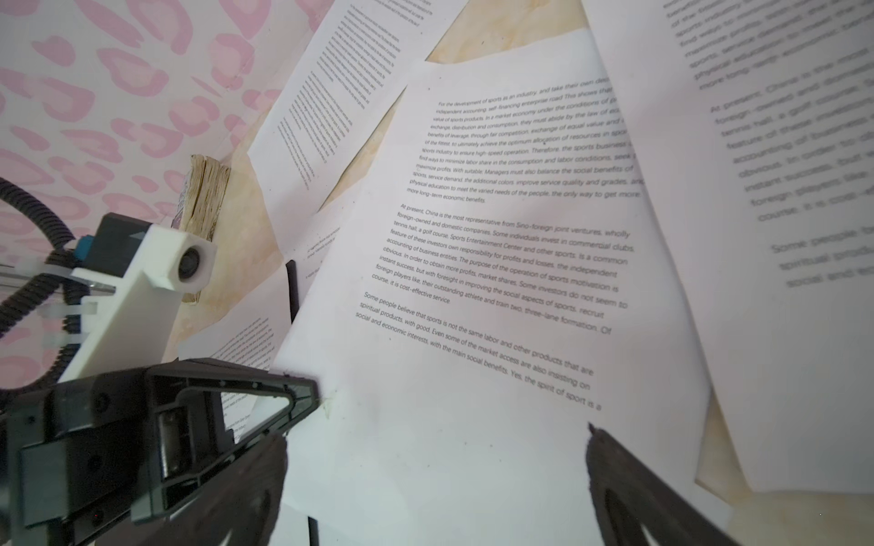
How far laterally do the gripper fingers have to travel to be aligned with the sheet @ (744,82)? In centimeters, please. Round it. Write numbers in words. Right fourteen centimetres.
How much more must the gripper move forward for its fingers to be level with the sheet @ (744,82)? In centimeters, please. Round it. Write numbers in words. Nine centimetres.
